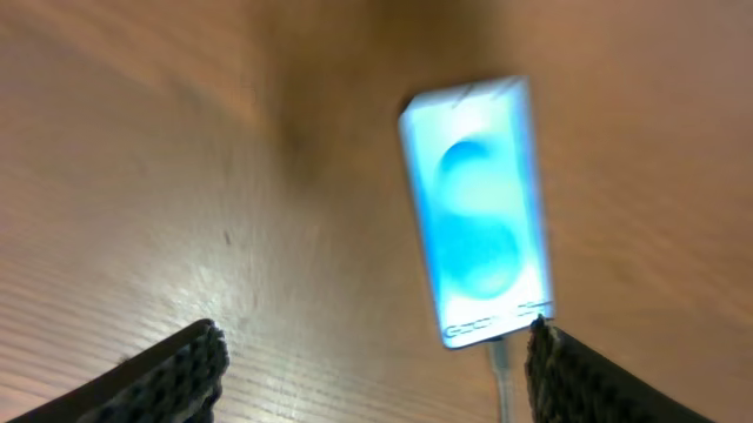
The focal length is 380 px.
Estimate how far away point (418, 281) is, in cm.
24.3
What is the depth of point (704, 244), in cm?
29.4
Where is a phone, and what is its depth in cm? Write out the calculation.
Pixel: (466, 133)
Endpoints: (460, 86), (501, 334)
Apparent size = sqrt((501 - 460)^2 + (334 - 86)^2) = 251 px
Physical size: about 16.4 cm
Depth = focal length * physical size / apparent size = 380 * 16.4 / 251 = 24.8 cm
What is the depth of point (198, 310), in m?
0.215
